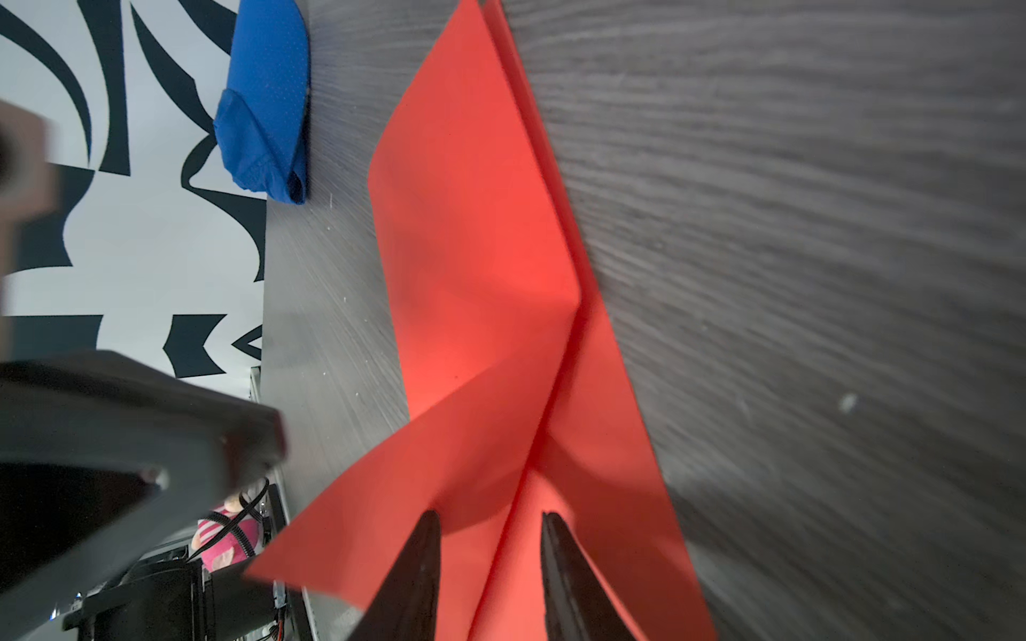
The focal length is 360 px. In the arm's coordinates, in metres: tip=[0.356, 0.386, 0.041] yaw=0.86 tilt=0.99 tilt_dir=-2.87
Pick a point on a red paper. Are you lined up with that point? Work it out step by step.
Red paper: pixel (521, 439)
Going straight down, the gripper lands at: (534, 508)
Error right in the image ~ 0.003 m
Error up in the image ~ 0.021 m
Image right, in the arm's axes = (cos(yaw), sin(yaw)) = (cos(0.86), sin(0.86)) = (0.652, 0.758)
Image up, in the arm's axes = (-sin(yaw), cos(yaw)) = (-0.758, 0.652)
Move = error right * image right + error up * image up = 0.003 * (0.652, 0.758) + 0.021 * (-0.758, 0.652) = (-0.014, 0.016) m
Target = tip + move = (0.356, 0.386) + (-0.014, 0.016) = (0.342, 0.402) m
Length of the move = sqrt((-0.014)**2 + 0.016**2) = 0.021 m
Lined up (within 0.02 m)? 0.021 >= 0.02, so no
